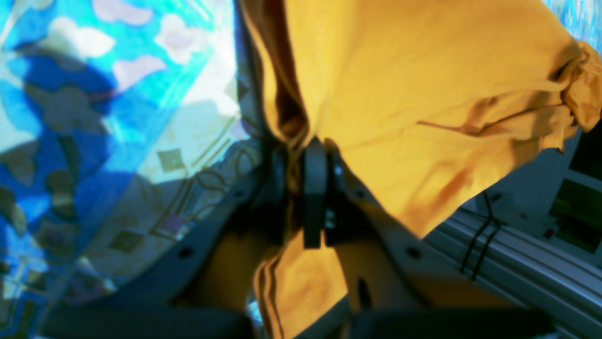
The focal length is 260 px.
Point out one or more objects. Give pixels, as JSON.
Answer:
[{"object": "T-shirt", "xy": [423, 94]}]

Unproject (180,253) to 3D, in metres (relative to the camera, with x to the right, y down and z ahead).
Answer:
(-0.031, 0.020, 0.063)

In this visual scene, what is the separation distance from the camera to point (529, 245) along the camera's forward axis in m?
0.297

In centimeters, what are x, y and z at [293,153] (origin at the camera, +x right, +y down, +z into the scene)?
(-0.5, -0.8, 10.5)

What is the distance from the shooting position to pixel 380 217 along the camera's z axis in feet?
0.246

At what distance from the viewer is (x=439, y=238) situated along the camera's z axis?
34.9cm

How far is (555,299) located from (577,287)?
2.4cm

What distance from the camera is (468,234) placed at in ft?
1.064

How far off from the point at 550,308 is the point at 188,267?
0.376m

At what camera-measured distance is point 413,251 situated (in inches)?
2.53

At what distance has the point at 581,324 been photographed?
0.248m

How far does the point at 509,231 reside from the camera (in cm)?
31.4

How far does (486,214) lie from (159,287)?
393mm

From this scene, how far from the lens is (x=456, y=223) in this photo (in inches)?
13.28
